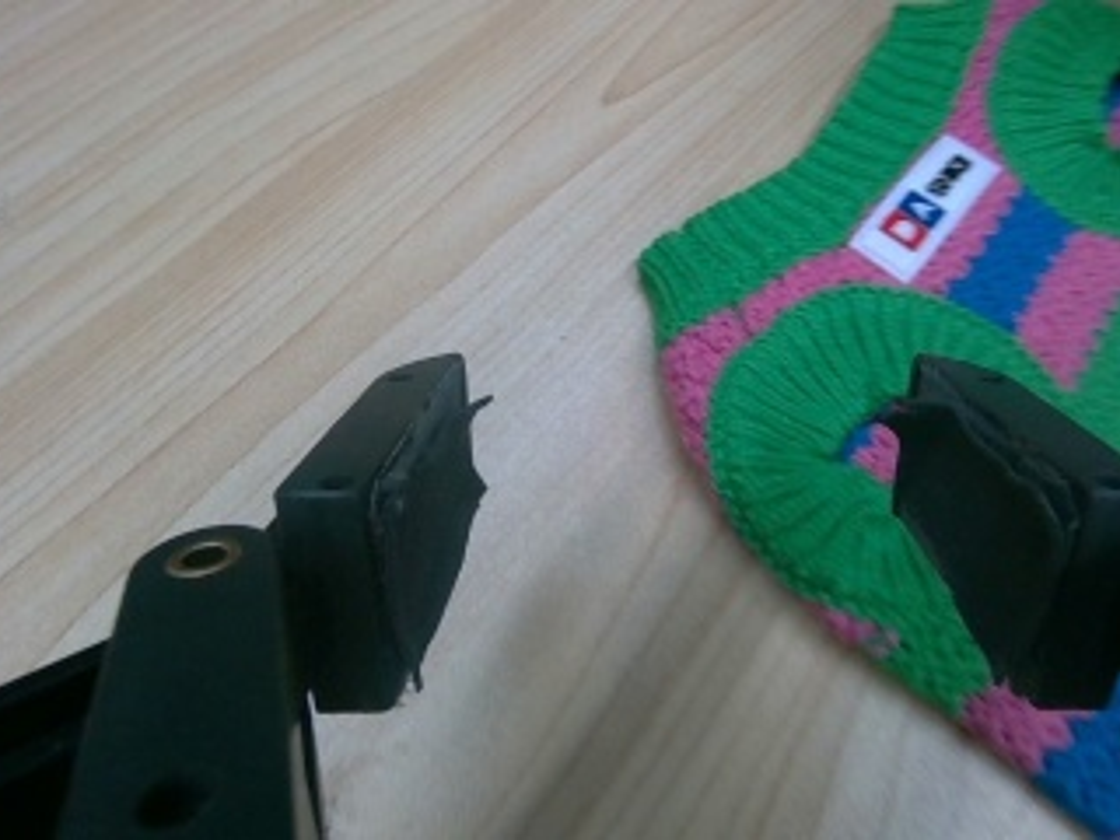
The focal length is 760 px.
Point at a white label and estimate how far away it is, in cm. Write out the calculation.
Location: (908, 225)
Opposite edges: (898, 184), (952, 229)
Apparent size = sqrt((952 - 898)^2 + (229 - 184)^2) = 70 px
Actual size ≈ 1.5 cm
Distance = focal length * actual size / apparent size = 760 * 1.5 / 70 = 16.3 cm
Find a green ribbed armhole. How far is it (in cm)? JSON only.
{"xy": [775, 225], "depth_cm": 15.6}
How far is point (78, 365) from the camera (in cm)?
14.5
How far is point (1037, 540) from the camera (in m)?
0.075
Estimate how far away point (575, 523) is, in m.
0.134
